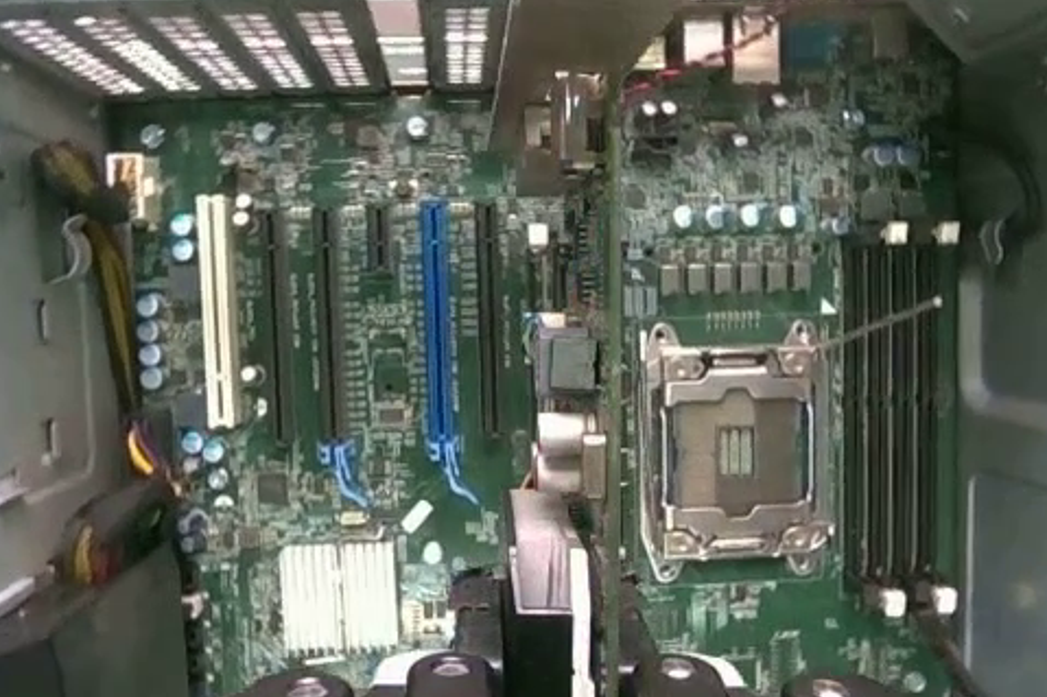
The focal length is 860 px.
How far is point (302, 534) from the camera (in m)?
0.336
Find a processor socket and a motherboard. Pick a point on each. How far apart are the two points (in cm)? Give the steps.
Processor socket: at (728, 414), depth ≈ 33.8 cm
Motherboard: at (374, 315), depth ≈ 33.3 cm
Gap in the image plane ≈ 14.3 cm
Depth gap = 33.8 - 33.3 = 0.5 cm
Total distance = sqrt(gap in the image plane^2 + depth gap^2) = sqrt(14.3^2 + 0.5^2) = 14.3 cm
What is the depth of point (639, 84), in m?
0.323
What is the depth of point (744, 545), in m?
0.340
